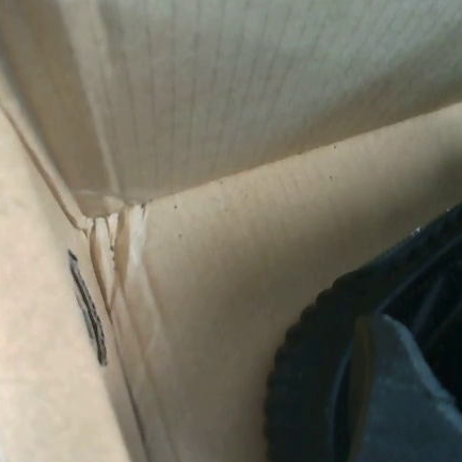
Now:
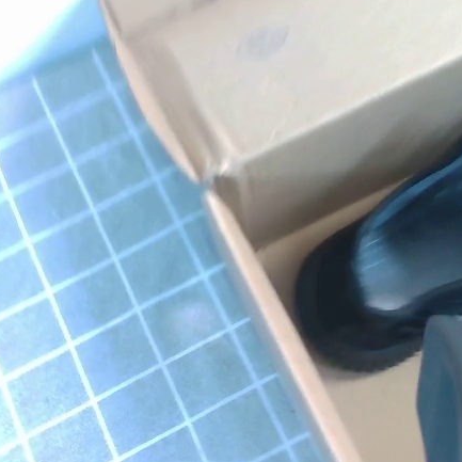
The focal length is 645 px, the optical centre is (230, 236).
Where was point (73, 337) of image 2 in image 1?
out of view
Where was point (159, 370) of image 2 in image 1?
out of view
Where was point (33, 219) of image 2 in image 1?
out of view
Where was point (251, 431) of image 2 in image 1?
out of view
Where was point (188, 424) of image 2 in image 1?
out of view
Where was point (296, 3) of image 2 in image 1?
out of view
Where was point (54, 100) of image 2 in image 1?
out of view
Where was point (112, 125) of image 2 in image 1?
out of view
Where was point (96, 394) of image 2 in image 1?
out of view
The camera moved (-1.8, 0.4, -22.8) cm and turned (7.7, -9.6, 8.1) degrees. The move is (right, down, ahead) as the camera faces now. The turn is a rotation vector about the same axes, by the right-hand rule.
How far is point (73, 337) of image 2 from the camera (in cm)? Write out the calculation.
Same point in image 1: out of view, so can't triangulate
Depth by eye ≈ 43.8 cm
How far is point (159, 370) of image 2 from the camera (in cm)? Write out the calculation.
Same point in image 1: out of view, so can't triangulate
Depth by eye ≈ 42.4 cm
